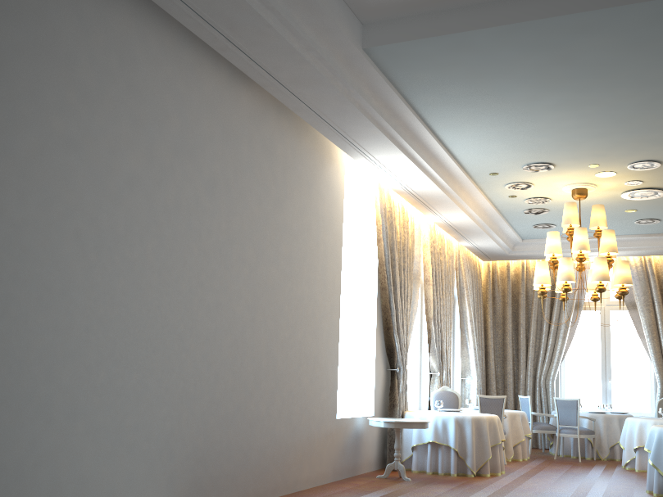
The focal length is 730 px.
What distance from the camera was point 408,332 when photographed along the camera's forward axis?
1126 cm

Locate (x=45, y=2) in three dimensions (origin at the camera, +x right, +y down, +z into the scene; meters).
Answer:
(-1.91, -1.64, 4.86)

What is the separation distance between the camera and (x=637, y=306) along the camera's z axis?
1513 centimetres

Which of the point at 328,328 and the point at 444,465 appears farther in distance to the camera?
the point at 444,465

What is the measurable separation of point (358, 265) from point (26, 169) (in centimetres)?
667

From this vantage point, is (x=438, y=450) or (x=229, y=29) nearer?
(x=229, y=29)

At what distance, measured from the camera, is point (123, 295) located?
545 cm

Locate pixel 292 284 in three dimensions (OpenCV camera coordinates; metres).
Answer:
(-0.44, 0.40, 8.09)

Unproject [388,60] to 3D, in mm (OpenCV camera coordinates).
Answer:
(544, -1819, 7094)

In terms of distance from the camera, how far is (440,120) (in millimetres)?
8652

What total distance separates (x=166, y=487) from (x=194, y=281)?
1.74m

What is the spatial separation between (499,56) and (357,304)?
15.6 ft

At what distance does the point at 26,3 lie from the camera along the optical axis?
185 inches

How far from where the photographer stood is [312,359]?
851 centimetres

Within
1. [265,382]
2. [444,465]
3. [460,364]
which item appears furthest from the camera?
[460,364]

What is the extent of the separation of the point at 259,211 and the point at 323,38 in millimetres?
1884

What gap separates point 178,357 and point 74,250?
1475 mm

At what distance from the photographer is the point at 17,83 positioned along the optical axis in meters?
4.61

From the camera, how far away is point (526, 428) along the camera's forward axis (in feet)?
42.1

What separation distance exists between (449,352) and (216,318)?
24.7ft

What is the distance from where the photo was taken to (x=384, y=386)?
1079 centimetres

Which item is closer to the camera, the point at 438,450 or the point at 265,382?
the point at 265,382

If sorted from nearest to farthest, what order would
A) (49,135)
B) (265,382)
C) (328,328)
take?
(49,135)
(265,382)
(328,328)
